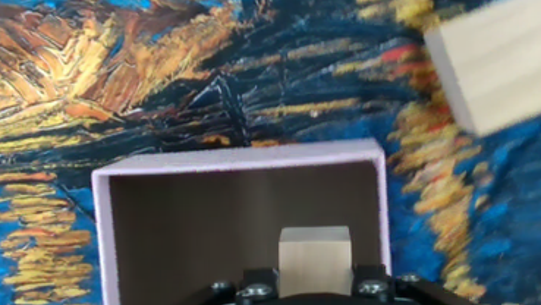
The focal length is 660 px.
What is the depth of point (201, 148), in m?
0.402
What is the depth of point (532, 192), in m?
0.400
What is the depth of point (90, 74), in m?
0.399
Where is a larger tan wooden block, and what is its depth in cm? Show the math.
Position in the image: (505, 53)
Edge pixels: (485, 6), (529, 118)
Size in pixels = √((529 − 485)² + (118 − 6)²) = 120 px
Physical size ≈ 6.2 cm
Depth = focal length × physical size ÷ size in pixels = 660 × 6.2 ÷ 120 = 34.1 cm
